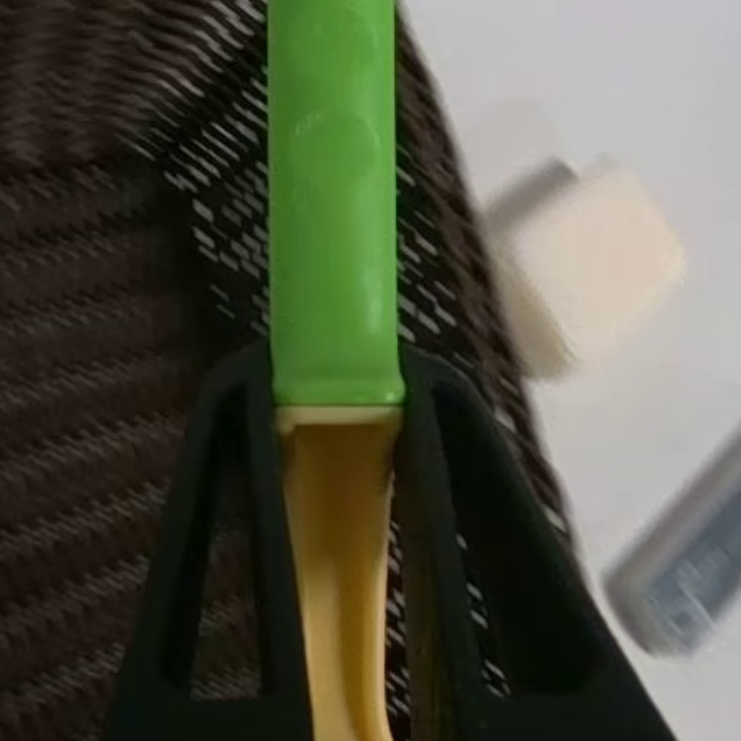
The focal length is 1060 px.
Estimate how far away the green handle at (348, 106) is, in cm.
12.0
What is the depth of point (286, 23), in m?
0.118
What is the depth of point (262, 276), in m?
0.363
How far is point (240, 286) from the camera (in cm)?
36.9
